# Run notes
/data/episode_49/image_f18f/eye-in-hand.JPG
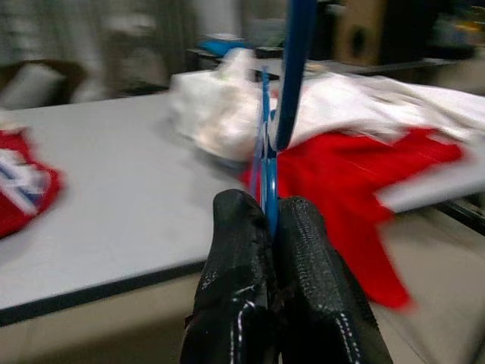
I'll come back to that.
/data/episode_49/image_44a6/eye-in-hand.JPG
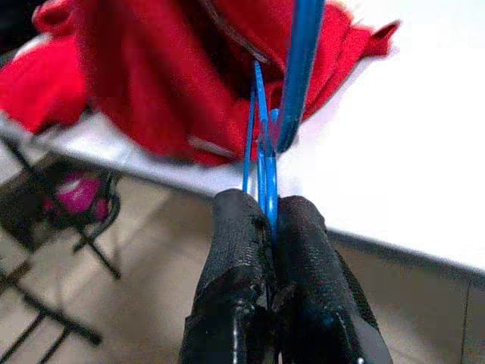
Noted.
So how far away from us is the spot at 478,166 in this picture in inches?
8
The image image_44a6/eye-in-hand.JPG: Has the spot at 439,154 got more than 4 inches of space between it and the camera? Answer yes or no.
yes
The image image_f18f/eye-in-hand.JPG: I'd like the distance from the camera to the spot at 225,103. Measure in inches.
18
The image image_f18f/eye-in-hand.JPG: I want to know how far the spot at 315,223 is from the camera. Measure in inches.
3
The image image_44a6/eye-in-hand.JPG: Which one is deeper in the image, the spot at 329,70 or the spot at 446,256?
spot at 329,70
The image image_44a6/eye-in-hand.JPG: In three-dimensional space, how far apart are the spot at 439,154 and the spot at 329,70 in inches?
5
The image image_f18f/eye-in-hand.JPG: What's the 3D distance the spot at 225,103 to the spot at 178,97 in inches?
5
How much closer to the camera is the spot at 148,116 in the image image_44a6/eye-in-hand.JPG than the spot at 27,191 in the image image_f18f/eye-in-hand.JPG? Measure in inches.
3
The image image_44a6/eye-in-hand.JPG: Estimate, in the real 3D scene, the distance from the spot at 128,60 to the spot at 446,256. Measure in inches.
9
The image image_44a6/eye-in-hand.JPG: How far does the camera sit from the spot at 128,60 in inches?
8
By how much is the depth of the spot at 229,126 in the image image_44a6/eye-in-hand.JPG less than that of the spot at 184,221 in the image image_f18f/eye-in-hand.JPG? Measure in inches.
3
